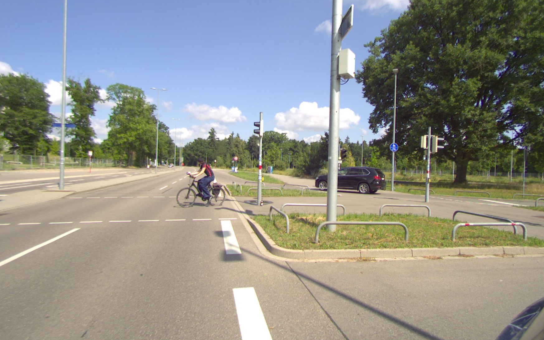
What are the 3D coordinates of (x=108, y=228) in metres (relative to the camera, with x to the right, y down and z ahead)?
(-3.74, 1.29, 7.06)

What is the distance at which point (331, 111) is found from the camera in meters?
6.71

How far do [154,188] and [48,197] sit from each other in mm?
6600

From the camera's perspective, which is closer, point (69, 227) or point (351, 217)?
point (69, 227)

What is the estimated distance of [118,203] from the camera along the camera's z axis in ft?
38.8

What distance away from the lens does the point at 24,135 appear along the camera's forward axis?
6359 cm

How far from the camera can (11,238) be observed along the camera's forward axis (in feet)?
20.0

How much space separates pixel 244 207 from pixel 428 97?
21.1 m

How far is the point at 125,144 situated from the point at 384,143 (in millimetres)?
66279

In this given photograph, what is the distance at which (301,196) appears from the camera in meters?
15.6

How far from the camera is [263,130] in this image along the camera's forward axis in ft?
38.1

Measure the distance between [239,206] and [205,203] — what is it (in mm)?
1790

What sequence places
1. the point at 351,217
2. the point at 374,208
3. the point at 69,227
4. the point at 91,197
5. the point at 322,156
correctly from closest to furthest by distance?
the point at 69,227
the point at 351,217
the point at 374,208
the point at 91,197
the point at 322,156

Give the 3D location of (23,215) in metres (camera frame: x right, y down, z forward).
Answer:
(-7.02, 1.25, 8.71)

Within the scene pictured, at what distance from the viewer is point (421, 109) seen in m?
25.4

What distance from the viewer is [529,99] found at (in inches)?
887

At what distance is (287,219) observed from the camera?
7.52 meters

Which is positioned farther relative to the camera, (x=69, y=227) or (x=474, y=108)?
(x=474, y=108)

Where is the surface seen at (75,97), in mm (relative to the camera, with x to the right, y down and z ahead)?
(-45671, -16210, 71711)

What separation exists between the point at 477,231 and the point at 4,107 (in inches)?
3638

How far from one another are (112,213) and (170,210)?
5.58 ft

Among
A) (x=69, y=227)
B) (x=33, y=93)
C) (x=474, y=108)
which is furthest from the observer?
(x=33, y=93)
